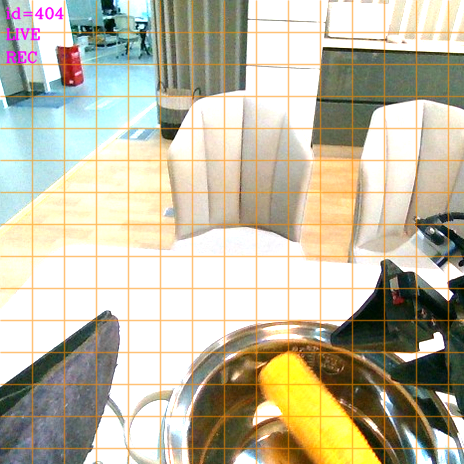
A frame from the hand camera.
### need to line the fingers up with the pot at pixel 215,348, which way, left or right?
left

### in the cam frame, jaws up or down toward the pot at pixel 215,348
down

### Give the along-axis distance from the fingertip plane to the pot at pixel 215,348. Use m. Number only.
0.208

